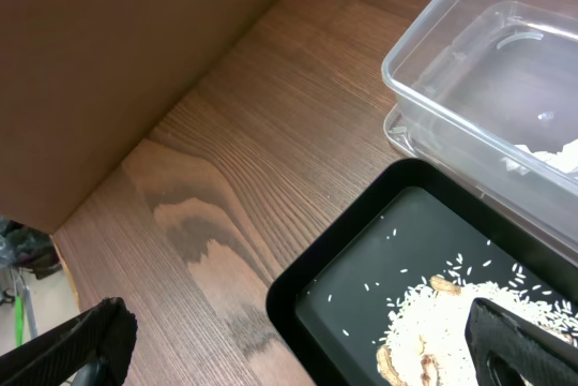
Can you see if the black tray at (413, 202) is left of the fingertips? No
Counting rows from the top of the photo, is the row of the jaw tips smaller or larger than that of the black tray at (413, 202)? Larger.
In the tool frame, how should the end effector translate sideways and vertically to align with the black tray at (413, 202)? 0.104 m right, 0.076 m down.
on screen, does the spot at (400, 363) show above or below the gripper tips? Below.
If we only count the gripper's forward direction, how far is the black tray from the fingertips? 0.215 m forward.
